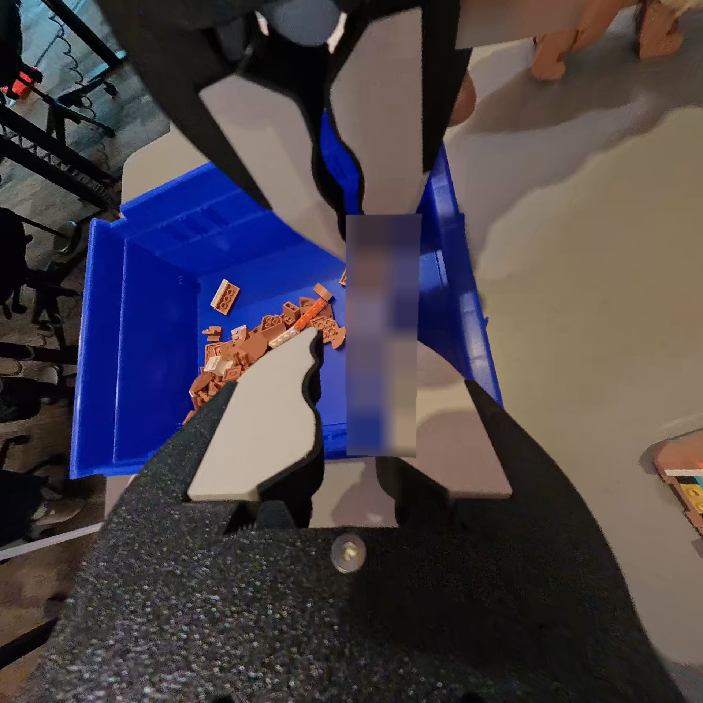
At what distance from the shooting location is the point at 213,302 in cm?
31.9

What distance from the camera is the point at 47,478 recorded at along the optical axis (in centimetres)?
148.5

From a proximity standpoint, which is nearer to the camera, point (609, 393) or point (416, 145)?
point (416, 145)

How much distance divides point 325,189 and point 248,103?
35 mm

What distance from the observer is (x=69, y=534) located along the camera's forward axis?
0.796 ft

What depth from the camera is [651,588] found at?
0.569 ft

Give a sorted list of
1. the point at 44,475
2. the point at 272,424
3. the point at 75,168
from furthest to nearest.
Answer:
the point at 75,168
the point at 44,475
the point at 272,424

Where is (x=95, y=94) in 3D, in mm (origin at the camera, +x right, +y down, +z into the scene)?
(-1893, -1901, 2183)

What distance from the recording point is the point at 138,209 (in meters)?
0.24

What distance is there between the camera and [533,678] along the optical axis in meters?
0.04

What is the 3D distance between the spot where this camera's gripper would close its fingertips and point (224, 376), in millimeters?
178

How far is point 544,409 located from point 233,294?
0.30 m

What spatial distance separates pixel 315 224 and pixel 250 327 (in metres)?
0.20

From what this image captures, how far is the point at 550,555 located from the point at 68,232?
2.83m

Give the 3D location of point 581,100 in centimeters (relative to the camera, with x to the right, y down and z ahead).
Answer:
(18.1, -19.7, 23.2)

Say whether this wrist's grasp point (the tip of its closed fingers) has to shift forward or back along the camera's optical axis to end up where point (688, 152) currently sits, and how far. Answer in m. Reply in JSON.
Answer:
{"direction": "forward", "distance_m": 0.058}

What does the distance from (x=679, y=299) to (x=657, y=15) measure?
0.19 meters

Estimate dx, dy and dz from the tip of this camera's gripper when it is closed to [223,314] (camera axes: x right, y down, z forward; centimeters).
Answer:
(-13.6, -3.0, 17.0)

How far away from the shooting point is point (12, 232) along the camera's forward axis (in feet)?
4.66

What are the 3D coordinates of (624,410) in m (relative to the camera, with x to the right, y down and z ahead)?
(0.177, 0.039, 0.191)

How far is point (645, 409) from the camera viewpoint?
7.39 inches

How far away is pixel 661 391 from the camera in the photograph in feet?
0.61

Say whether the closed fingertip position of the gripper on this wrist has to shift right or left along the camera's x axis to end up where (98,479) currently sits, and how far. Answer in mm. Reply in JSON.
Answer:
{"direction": "left", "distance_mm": 1303}

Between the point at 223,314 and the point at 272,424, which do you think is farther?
the point at 223,314

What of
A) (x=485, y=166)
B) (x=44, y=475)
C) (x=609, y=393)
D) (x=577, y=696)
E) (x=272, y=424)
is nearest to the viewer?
(x=577, y=696)

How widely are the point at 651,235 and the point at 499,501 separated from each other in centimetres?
25.0

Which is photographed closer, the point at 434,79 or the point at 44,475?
the point at 434,79
